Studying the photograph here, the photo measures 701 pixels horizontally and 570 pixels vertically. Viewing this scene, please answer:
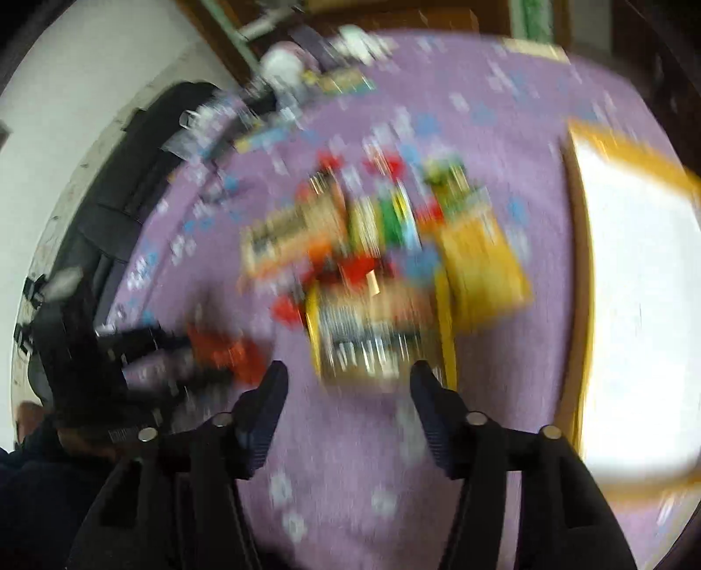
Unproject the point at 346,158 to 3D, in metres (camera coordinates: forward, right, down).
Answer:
(0.278, -0.003, -0.155)

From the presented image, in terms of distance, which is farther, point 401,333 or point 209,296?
point 209,296

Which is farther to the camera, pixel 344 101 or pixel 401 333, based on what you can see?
pixel 344 101

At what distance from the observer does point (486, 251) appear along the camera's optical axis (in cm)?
16.7

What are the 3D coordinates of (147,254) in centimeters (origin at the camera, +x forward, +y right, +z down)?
(36.1, -34.4, -6.9)

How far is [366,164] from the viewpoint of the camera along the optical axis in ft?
0.871

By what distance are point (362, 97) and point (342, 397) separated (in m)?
0.402

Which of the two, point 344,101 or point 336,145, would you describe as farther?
point 344,101

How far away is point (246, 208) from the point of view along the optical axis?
0.308 meters

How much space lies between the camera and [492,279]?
0.162 meters

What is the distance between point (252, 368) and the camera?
0.202 metres

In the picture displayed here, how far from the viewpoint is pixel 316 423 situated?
0.610ft

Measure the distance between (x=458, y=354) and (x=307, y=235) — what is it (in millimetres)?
154

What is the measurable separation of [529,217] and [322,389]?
22.7 centimetres

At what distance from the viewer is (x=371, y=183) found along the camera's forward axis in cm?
25.5

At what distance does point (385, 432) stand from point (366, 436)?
0.014 metres

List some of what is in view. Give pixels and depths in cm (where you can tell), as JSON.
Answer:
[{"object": "box", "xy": [635, 285]}, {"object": "yellow-edged cracker pack", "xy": [377, 333], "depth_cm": 17.5}]

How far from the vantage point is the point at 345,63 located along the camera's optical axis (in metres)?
0.387
